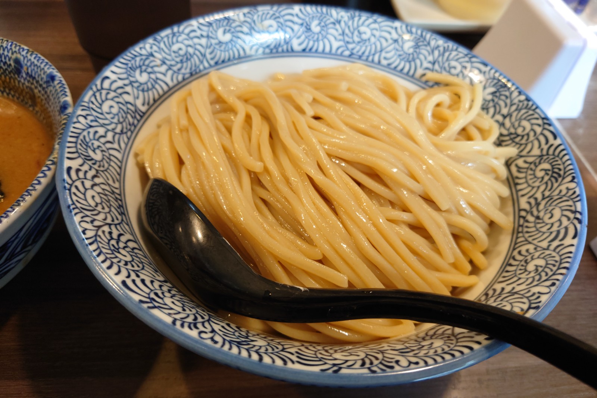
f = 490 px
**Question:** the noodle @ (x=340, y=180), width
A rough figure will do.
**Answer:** About 145mm.

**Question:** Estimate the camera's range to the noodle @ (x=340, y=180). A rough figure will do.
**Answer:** About 249mm.

